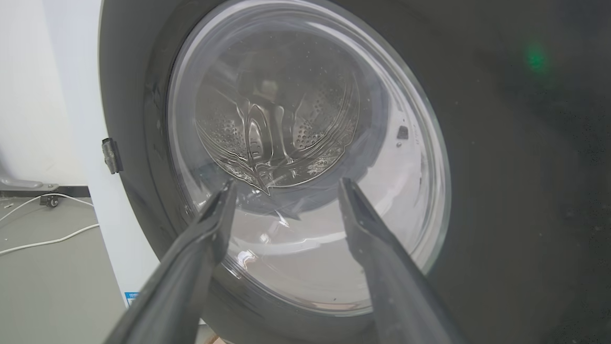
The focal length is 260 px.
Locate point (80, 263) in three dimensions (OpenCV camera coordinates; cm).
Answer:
(-65.9, 26.9, 70.3)

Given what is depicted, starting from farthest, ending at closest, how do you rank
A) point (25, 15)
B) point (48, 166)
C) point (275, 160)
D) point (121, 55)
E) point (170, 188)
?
point (48, 166), point (25, 15), point (275, 160), point (170, 188), point (121, 55)

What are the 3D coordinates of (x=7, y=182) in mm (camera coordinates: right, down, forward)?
(-1115, 40, 863)

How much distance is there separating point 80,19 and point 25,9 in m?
0.735

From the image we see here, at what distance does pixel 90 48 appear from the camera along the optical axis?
0.979 ft

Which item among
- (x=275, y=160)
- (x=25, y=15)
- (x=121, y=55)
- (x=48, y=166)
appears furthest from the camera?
(x=48, y=166)

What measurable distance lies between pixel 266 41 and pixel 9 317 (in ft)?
2.816

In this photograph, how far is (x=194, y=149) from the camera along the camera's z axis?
398 millimetres

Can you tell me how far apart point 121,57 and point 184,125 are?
0.113 meters

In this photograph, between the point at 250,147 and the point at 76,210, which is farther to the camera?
the point at 76,210

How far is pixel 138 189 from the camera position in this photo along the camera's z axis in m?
0.360

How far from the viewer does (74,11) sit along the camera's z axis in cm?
27.9

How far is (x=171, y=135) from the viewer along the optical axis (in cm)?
35.9

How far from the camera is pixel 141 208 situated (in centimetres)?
37.3

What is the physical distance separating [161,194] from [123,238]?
0.472 feet

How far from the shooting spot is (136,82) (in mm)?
305

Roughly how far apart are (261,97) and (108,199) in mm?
294

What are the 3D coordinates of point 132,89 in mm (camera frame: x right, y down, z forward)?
(-216, -103, 307)

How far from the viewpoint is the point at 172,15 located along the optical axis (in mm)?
281

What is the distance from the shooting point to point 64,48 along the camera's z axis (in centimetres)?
29.4

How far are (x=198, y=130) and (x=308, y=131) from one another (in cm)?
18.0

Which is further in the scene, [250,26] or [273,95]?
[273,95]

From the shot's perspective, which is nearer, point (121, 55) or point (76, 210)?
point (121, 55)
